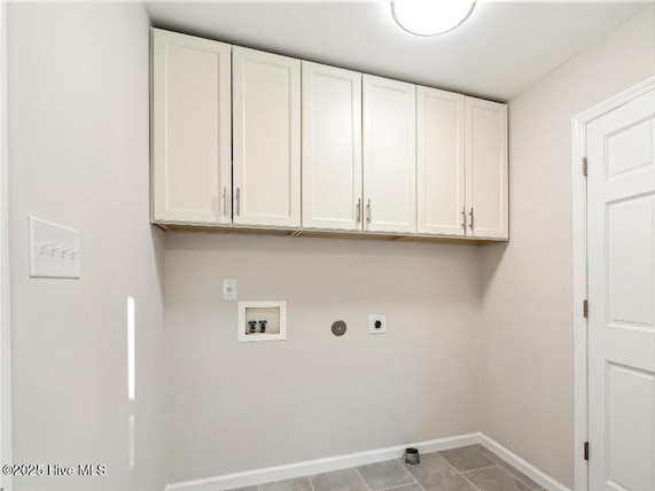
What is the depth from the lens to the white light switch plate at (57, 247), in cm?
87.2
